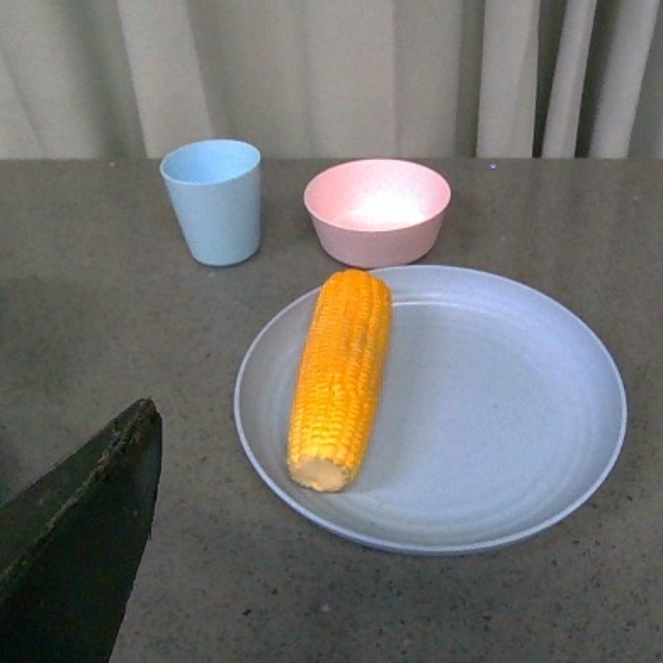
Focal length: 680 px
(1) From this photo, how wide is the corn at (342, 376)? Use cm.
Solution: About 4.8 centimetres.
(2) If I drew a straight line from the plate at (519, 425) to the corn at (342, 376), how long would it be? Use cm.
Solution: About 10.9 centimetres.
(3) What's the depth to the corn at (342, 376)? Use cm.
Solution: About 37.6 centimetres.
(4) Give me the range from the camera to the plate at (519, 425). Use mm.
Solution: About 397 millimetres.
